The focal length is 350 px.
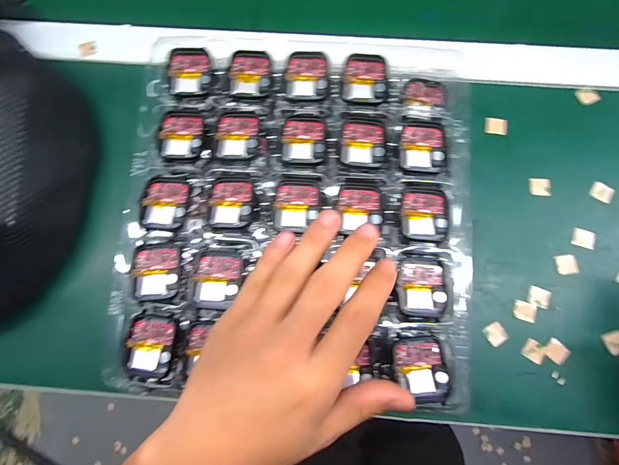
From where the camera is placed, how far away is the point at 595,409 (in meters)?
0.27

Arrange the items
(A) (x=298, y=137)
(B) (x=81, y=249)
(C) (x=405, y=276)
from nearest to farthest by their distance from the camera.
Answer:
(C) (x=405, y=276) → (A) (x=298, y=137) → (B) (x=81, y=249)

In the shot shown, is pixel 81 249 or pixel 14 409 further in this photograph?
pixel 14 409

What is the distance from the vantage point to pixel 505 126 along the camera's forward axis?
31.8cm

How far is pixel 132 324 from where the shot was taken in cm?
25.8

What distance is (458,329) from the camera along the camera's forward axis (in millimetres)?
267

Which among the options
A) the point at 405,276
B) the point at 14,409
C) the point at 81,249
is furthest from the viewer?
the point at 14,409

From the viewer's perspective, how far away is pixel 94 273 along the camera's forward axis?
12.84 inches

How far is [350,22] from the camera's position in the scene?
3.303 ft

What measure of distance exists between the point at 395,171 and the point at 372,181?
2.0 cm

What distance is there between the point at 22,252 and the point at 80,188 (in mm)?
68

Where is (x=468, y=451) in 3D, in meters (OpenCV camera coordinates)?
(0.418, 0.575, 0.917)

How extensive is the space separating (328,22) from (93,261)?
976 millimetres

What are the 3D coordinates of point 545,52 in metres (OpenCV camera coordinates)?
(0.237, -0.180, 0.349)

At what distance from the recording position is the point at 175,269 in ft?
0.86

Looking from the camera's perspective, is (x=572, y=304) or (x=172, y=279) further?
(x=572, y=304)

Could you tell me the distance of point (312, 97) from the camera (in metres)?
0.29

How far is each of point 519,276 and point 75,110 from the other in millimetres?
407

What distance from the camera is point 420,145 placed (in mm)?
280

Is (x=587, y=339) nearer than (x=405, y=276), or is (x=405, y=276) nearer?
(x=405, y=276)

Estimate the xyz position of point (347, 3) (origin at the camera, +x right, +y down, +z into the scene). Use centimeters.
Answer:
(10.6, -64.3, 98.1)

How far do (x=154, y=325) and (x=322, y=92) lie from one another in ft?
0.74

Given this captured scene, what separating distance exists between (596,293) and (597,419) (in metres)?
0.10
